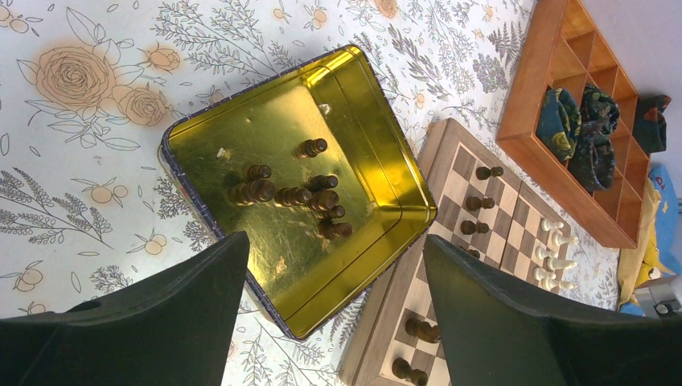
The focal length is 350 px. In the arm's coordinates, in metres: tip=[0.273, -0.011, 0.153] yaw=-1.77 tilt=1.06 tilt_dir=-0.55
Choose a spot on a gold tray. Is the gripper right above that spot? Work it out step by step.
Gold tray: pixel (322, 102)
Where the gripper would land: (243, 234)
Gap right in the picture ≈ 0.065 m
Gap up in the picture ≈ 0.117 m
Picture right, in the arm's axes = (cos(yaw), sin(yaw)) = (cos(-1.77), sin(-1.77)) = (-0.198, -0.980)
Picture up, in the arm's axes = (-sin(yaw), cos(yaw)) = (0.980, -0.198)
Move = gap right × picture right + gap up × picture up = 0.065 × (-0.198, -0.980) + 0.117 × (0.980, -0.198) = (0.102, -0.087) m
Target = tip + move = (0.273, -0.011) + (0.102, -0.087) = (0.375, -0.098) m
Length of the move = √(0.102² + (-0.087)²) = 0.134 m
Lined up (within 0.02 m)? 0.134 ≥ 0.02, so no
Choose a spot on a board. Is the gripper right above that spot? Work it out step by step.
Board: pixel (453, 154)
Where the gripper would land: (243, 234)
Gap right in the picture ≈ 0.216 m
Gap up in the picture ≈ 0.084 m
Picture right, in the arm's axes = (cos(yaw), sin(yaw)) = (cos(-1.77), sin(-1.77)) = (-0.198, -0.980)
Picture up, in the arm's axes = (-sin(yaw), cos(yaw)) = (0.980, -0.198)
Move = gap right × picture right + gap up × picture up = 0.216 × (-0.198, -0.980) + 0.084 × (0.980, -0.198) = (0.040, -0.228) m
Target = tip + move = (0.273, -0.011) + (0.040, -0.228) = (0.313, -0.239) m
Length of the move = √(0.040² + (-0.228)²) = 0.231 m
Lined up (within 0.02 m)? 0.231 ≥ 0.02, so no
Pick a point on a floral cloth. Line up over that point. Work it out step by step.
Floral cloth: pixel (114, 66)
Where the gripper would land: (243, 234)
Gap right in the picture ≈ -0.091 m
Gap up in the picture ≈ 0.114 m
Picture right, in the arm's axes = (cos(yaw), sin(yaw)) = (cos(-1.77), sin(-1.77)) = (-0.198, -0.980)
Picture up, in the arm's axes = (-sin(yaw), cos(yaw)) = (0.980, -0.198)
Move = gap right × picture right + gap up × picture up = -0.091 × (-0.198, -0.980) + 0.114 × (0.980, -0.198) = (0.130, 0.067) m
Target = tip + move = (0.273, -0.011) + (0.130, 0.067) = (0.403, 0.056) m
Length of the move = √(0.130² + 0.067²) = 0.146 m
Lined up already (within 0.02 m)? 0.146 ≥ 0.02, so no
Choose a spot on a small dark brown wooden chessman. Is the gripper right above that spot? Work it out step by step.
Small dark brown wooden chessman: pixel (484, 173)
Where the gripper would land: (243, 234)
Gap right in the picture ≈ 0.257 m
Gap up in the picture ≈ 0.067 m
Picture right, in the arm's axes = (cos(yaw), sin(yaw)) = (cos(-1.77), sin(-1.77)) = (-0.198, -0.980)
Picture up, in the arm's axes = (-sin(yaw), cos(yaw)) = (0.980, -0.198)
Move = gap right × picture right + gap up × picture up = 0.257 × (-0.198, -0.980) + 0.067 × (0.980, -0.198) = (0.015, -0.265) m
Target = tip + move = (0.273, -0.011) + (0.015, -0.265) = (0.288, -0.276) m
Length of the move = √(0.015² + (-0.265)²) = 0.265 m
Lined up (within 0.02 m)? 0.265 ≥ 0.02, so no
